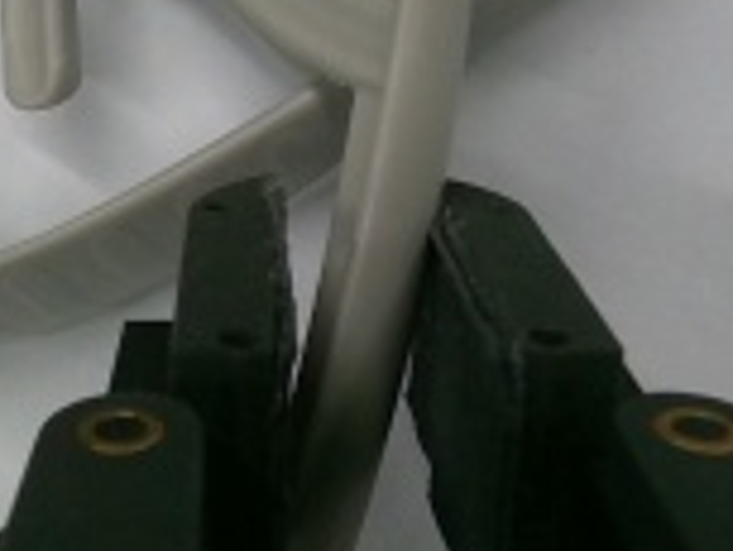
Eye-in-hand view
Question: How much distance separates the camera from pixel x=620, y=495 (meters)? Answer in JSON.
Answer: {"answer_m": 0.069}

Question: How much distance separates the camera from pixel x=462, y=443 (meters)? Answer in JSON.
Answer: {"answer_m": 0.080}

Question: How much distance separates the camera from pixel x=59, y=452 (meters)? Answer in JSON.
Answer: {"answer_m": 0.065}

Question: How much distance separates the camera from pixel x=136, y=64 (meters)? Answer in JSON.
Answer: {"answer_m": 0.140}

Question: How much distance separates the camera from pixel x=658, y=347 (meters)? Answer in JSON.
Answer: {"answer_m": 0.113}

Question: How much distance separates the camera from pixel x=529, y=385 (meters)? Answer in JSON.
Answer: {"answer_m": 0.071}

